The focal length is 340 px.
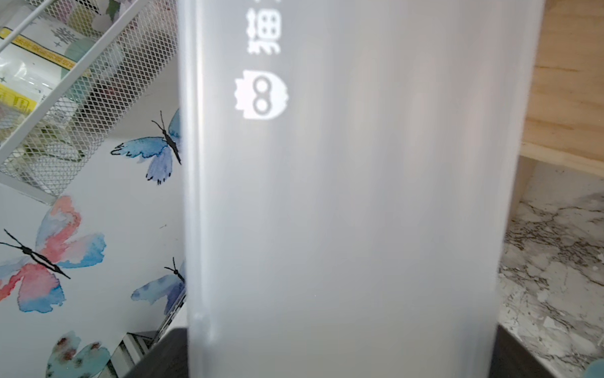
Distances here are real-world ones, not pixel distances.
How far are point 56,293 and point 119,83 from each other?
1.129ft

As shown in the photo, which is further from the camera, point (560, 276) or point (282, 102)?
point (560, 276)

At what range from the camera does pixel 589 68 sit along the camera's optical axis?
18.6 cm

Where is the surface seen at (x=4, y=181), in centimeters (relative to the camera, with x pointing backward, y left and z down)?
(-27.5, 22.7, -0.7)

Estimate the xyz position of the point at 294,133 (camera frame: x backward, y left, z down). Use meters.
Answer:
(-0.066, 0.001, -0.010)

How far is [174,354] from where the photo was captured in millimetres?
89

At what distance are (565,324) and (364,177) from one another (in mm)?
359

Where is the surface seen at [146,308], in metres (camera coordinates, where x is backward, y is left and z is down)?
(-0.612, 0.261, 0.185)

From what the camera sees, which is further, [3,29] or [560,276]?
[560,276]

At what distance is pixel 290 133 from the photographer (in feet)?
0.217

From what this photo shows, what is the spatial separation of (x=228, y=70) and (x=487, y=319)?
7.9 centimetres

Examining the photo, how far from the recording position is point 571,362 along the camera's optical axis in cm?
29.9

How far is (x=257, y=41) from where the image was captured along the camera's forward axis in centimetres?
6.2

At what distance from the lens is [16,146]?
271mm

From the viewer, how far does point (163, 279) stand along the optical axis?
0.616m

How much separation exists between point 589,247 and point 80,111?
0.493m

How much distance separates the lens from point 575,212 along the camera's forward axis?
34.2 cm

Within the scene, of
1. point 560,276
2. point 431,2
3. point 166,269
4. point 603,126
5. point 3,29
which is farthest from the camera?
point 166,269

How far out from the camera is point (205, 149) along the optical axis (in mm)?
70

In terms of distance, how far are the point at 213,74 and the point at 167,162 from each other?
529 mm

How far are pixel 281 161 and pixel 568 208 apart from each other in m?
0.404

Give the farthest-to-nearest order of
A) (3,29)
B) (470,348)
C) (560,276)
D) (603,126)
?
(560,276) → (3,29) → (603,126) → (470,348)

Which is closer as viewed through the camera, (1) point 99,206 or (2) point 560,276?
(2) point 560,276
